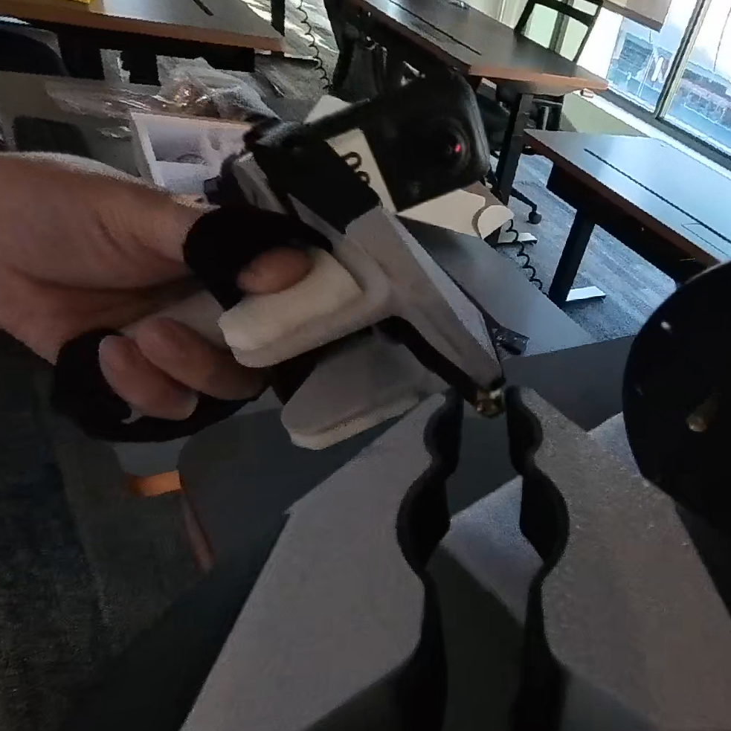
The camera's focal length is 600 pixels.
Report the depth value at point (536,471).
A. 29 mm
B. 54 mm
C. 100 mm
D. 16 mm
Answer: C. 100 mm
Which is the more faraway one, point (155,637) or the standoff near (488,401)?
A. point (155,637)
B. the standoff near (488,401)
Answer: B. the standoff near (488,401)
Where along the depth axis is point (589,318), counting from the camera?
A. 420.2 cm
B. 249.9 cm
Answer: B. 249.9 cm
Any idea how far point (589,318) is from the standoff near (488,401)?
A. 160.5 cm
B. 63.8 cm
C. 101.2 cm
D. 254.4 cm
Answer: D. 254.4 cm
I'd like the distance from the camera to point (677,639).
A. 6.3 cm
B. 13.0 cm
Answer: A. 6.3 cm
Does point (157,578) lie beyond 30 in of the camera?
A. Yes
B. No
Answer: A. Yes
